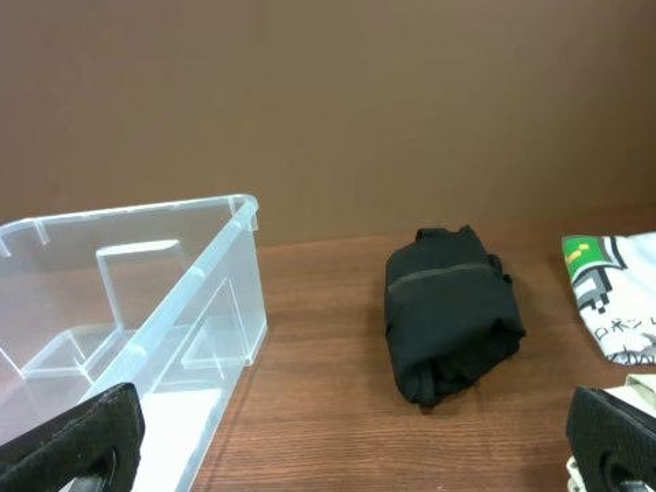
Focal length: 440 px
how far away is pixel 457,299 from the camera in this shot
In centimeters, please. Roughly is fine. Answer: 34
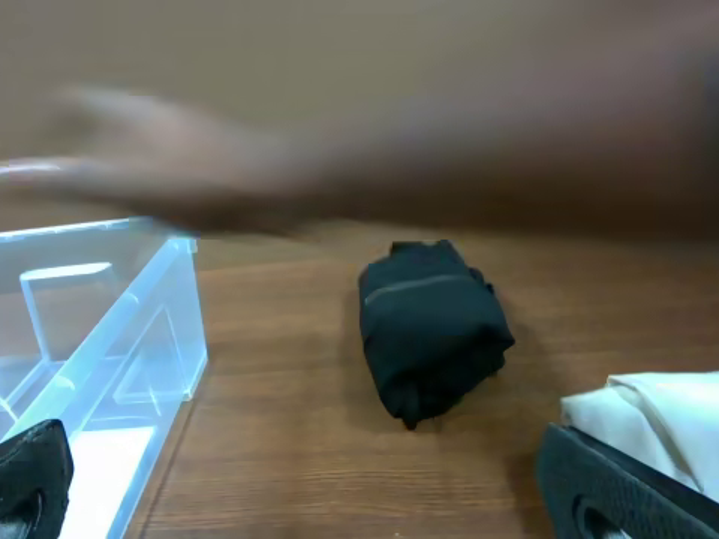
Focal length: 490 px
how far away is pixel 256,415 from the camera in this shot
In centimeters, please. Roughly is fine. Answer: 37
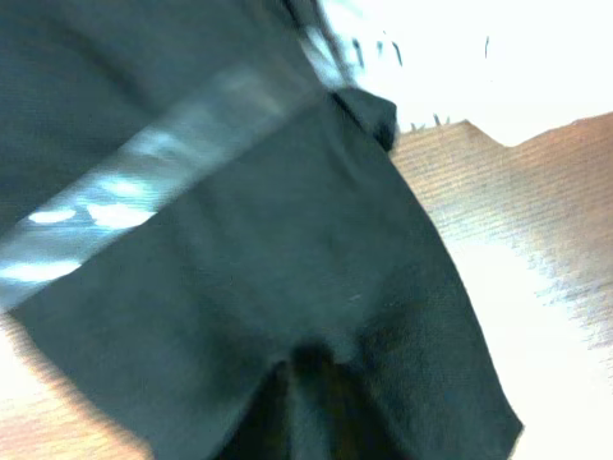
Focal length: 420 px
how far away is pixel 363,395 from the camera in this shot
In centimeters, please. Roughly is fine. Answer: 7
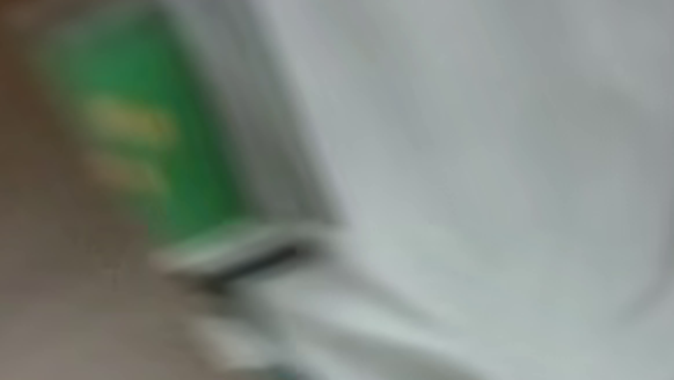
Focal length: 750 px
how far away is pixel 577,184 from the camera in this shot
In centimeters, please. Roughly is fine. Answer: 17
